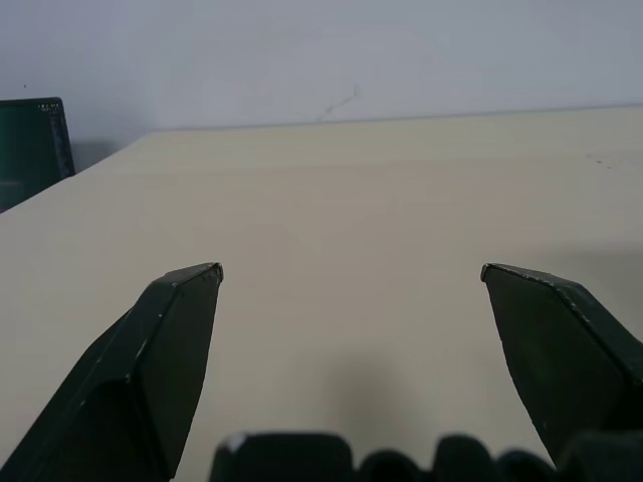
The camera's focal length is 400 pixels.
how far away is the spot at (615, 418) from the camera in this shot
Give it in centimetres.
Approximately 6.1 cm.
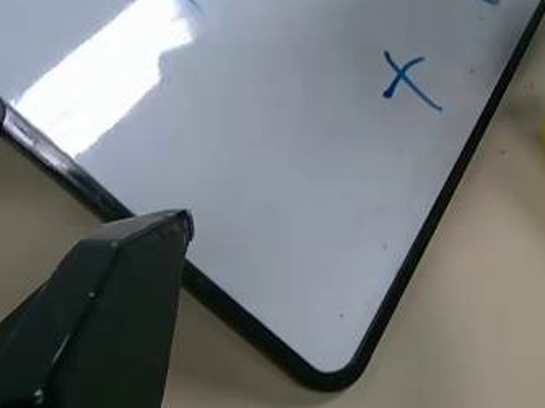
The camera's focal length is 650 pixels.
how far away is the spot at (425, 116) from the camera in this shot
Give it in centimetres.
Approximately 17.0 cm.
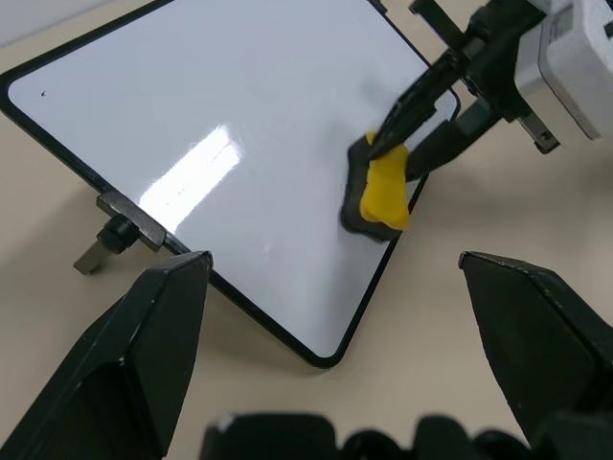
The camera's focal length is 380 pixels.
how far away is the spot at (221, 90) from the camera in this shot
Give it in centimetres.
Approximately 17.2 cm.
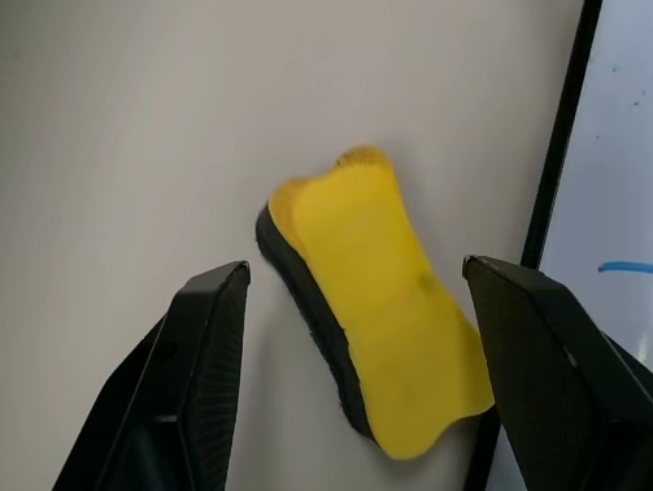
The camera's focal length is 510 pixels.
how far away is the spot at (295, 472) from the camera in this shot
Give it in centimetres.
Approximately 12.6 cm.
